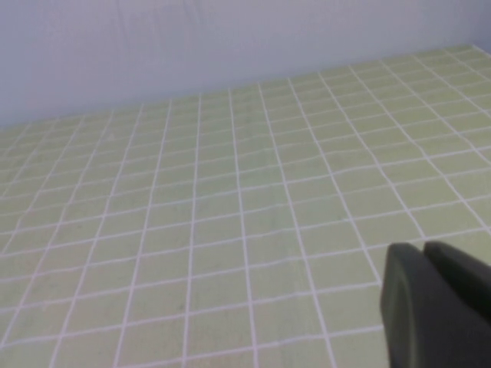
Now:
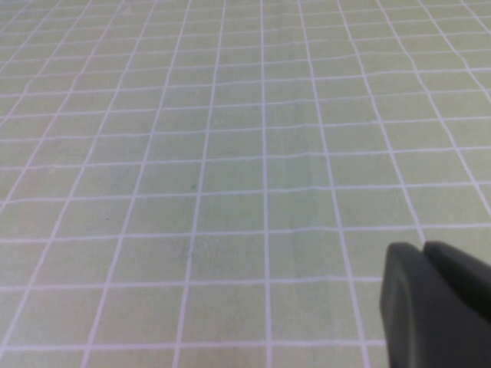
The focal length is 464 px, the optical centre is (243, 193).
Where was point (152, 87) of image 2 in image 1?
[136, 208]
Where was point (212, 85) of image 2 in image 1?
[192, 200]
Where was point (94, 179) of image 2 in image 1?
[85, 311]
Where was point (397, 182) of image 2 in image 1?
[374, 278]
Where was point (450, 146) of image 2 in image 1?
[419, 236]
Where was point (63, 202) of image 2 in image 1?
[56, 340]
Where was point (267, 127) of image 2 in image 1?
[246, 236]
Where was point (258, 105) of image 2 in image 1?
[236, 215]
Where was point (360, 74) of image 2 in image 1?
[328, 174]
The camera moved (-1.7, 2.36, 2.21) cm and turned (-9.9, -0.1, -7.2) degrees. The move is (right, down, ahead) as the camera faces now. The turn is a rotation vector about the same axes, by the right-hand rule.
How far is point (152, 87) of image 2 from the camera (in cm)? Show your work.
Same point in image 1: (136, 208)
Lens distortion: small
Corrected for the turn = (136, 208) rotated by (9.9, 0.1, 7.2) degrees = (140, 114)
Shift in y = 114 - 87 = 27 px
Pixels from centre = 114 - 193 = -79 px
Depth = (focal length * move down - pixels from centre * move ahead) / shift = (464 * 2.36 - (-79) * 2.21) / 27 = (1095.04 - (-174.59)) / 27 = 1269.63 / 27 = 47.0 cm
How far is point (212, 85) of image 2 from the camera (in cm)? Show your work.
Same point in image 1: (192, 200)
Lens distortion: small
Corrected for the turn = (192, 200) rotated by (9.9, 0.1, 7.2) degrees = (197, 113)
Shift in y = 113 - 85 = 28 px
Pixels from centre = 113 - 193 = -80 px
Depth = (focal length * move down - pixels from centre * move ahead) / shift = (464 * 2.36 - (-80) * 2.21) / 28 = (1095.04 - (-176.8)) / 28 = 1271.84 / 28 = 45.4 cm
